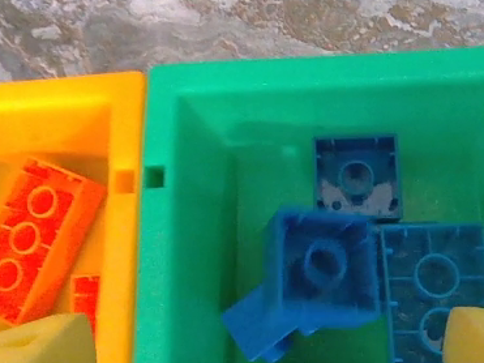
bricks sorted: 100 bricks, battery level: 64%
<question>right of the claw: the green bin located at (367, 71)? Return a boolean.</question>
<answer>True</answer>
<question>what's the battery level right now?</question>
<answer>the battery level is 64%.</answer>
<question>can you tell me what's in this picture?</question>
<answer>two plastic bins side by side on a stone-patterned surface, with toy bricks inside them and gripper fingertips at the bottom corners.</answer>
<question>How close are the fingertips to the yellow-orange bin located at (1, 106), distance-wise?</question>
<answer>Close to 11.9cm.</answer>
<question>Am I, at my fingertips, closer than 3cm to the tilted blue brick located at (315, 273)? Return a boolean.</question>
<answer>False</answer>
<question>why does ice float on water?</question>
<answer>ice floats because it's less dense than liquid water.</answer>
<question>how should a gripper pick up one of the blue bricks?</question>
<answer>pinch it gently by opposite sides</answer>
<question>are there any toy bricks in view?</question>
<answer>yes, there are toy bricks in view.</answer>
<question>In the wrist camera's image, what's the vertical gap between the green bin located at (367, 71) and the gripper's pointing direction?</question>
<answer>2.9cm up.</answer>
